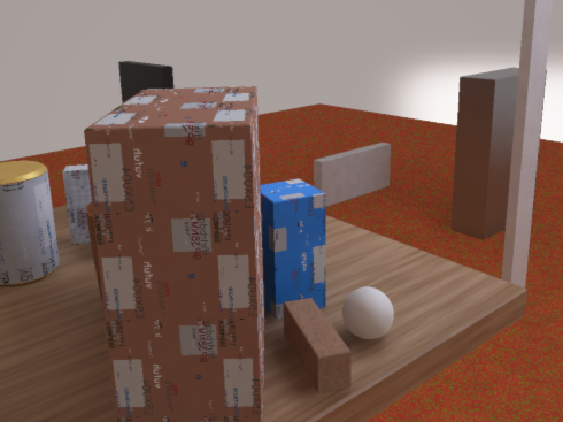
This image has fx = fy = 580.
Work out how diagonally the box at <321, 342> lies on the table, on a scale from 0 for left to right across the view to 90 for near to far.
73 deg.
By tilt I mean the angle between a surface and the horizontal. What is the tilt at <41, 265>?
90 deg.
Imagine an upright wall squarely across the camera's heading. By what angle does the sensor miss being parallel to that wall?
20 deg.
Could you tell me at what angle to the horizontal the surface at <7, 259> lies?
90 deg.
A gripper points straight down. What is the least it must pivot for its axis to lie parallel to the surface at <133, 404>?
0 deg.
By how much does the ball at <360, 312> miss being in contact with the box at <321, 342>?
1.9 cm.
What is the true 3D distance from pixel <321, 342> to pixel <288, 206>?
11.1 cm.
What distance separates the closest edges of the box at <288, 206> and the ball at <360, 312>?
3.3 cm.
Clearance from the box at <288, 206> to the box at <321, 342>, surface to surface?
2.2 cm.
